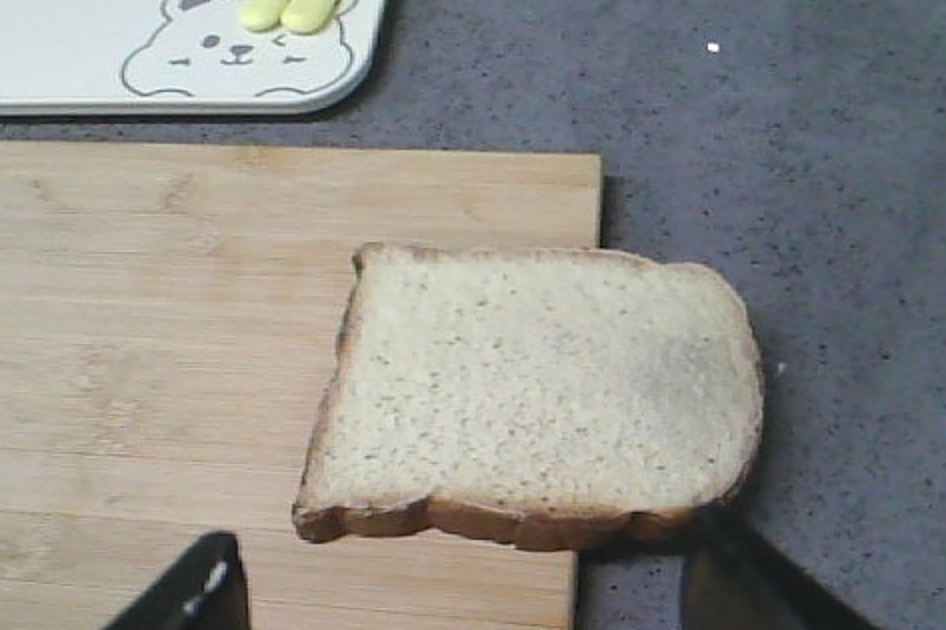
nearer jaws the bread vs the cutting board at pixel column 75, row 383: the bread
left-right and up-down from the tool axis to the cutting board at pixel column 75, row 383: 13.9 cm to the left, 7.1 cm down
